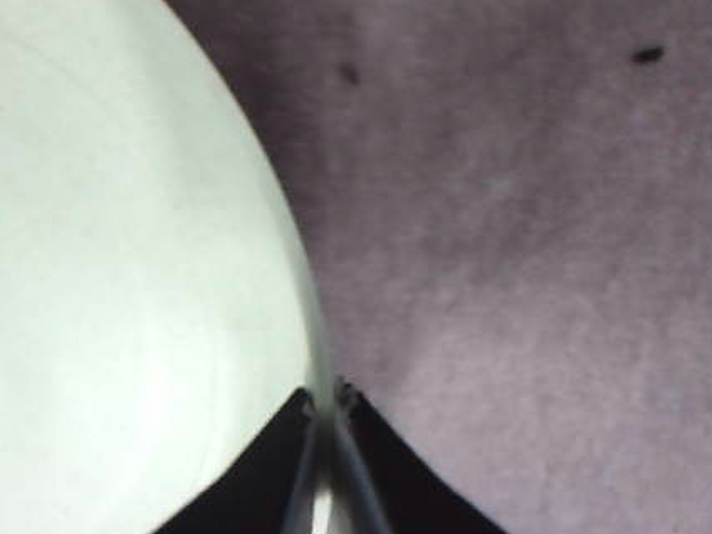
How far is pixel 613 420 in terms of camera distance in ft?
0.530

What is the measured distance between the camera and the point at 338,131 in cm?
15.2

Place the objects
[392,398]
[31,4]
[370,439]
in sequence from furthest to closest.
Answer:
[392,398], [31,4], [370,439]

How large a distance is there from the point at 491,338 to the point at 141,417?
0.260ft

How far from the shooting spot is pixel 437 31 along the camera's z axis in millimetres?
144

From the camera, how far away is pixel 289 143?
154 millimetres

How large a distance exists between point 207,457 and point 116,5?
96mm

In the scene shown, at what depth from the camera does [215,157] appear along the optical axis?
0.151 m

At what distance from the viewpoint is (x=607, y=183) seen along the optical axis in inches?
5.83

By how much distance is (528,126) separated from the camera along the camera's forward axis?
5.79 inches

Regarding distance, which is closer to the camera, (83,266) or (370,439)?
(370,439)

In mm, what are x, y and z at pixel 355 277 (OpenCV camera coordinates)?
(0, 2, 160)

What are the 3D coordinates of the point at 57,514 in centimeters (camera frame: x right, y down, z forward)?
(-7.1, 5.9, 17.9)

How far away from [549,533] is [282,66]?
0.383 feet

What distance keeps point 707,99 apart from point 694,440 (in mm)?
70

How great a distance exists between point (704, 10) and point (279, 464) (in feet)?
0.357

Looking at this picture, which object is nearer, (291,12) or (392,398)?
(291,12)

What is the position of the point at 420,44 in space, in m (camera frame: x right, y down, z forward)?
(0.012, -0.043, 0.145)

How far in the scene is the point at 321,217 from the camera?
0.157 meters

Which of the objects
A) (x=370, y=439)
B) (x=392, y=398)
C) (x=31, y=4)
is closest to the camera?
(x=370, y=439)

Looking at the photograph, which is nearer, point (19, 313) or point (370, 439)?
point (370, 439)

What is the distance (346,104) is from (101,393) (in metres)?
0.084

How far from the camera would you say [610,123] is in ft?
0.476
